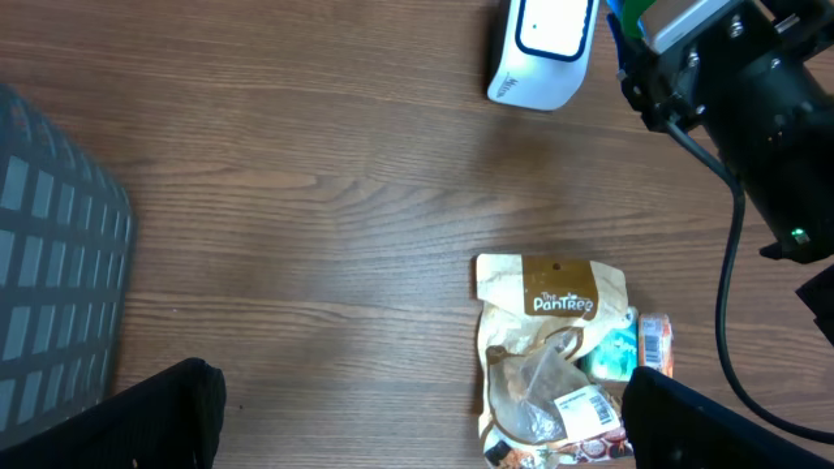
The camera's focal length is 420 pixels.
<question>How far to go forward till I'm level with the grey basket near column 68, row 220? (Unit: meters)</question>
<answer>0.162 m</answer>
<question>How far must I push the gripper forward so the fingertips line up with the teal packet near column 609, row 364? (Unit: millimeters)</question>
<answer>248 mm</answer>
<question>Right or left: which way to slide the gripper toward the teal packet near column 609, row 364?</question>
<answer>Right</answer>
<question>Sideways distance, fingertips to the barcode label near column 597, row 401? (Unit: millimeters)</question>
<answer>160 mm right</answer>
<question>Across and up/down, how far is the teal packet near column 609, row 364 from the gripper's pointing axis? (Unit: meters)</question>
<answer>0.189 m right, 0.225 m down</answer>
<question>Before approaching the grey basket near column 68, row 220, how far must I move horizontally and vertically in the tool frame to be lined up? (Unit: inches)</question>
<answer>8.4 in left, 1.2 in down</answer>
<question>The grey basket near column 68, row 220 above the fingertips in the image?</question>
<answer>Yes</answer>
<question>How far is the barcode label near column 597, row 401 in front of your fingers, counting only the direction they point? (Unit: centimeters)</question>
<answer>20.2 cm</answer>
